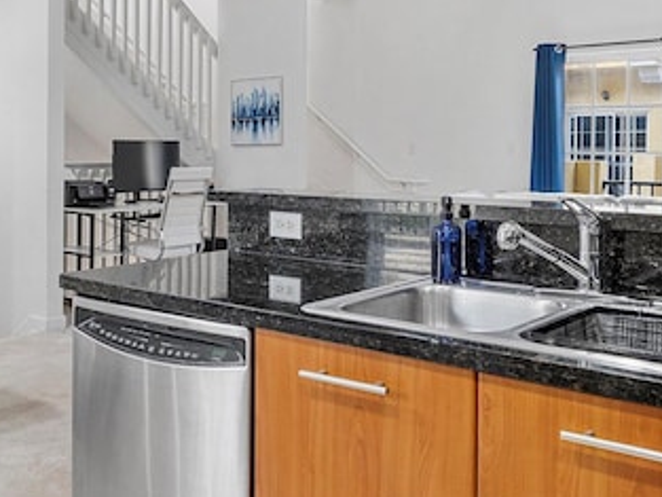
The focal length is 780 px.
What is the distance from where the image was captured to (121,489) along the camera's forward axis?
71.7 inches

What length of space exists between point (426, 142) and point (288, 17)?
187cm

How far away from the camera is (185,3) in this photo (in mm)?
7898

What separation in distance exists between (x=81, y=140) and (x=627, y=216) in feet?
23.0

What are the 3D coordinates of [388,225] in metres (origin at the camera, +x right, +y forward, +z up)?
(0.15, 2.11, 0.07)

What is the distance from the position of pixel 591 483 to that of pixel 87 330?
1172 millimetres

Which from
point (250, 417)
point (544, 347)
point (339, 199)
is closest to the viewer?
point (544, 347)

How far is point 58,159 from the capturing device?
16.1 feet

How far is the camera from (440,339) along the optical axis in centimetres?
138

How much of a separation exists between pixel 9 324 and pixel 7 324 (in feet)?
0.11

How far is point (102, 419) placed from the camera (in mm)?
1853

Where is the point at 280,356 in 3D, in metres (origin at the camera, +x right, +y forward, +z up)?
(-0.10, 1.58, -0.21)

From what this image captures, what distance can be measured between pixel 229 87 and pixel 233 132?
0.43m

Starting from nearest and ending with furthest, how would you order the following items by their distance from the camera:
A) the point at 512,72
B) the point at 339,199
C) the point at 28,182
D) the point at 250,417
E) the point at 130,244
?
1. the point at 250,417
2. the point at 339,199
3. the point at 28,182
4. the point at 130,244
5. the point at 512,72

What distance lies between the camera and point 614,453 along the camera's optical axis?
122 centimetres

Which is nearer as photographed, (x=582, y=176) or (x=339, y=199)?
(x=339, y=199)

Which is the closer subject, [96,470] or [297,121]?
[96,470]

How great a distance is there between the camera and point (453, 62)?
738 cm

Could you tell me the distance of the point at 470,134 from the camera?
7.40 m

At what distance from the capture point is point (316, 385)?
1.54 meters

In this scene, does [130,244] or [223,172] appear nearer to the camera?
[130,244]

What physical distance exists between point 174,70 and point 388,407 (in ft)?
21.3

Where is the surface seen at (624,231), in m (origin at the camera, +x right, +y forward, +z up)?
(0.64, 1.77, 0.04)
